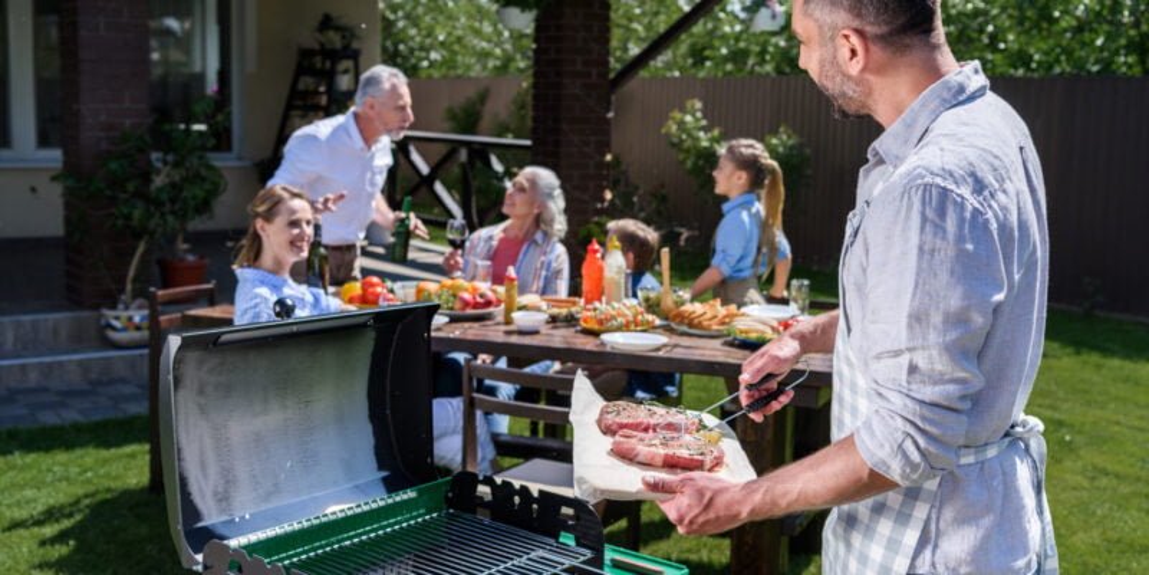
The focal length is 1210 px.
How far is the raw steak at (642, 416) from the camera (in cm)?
260.9
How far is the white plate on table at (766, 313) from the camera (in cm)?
507.0
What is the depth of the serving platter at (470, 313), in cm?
509.4
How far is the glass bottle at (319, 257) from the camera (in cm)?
511.3
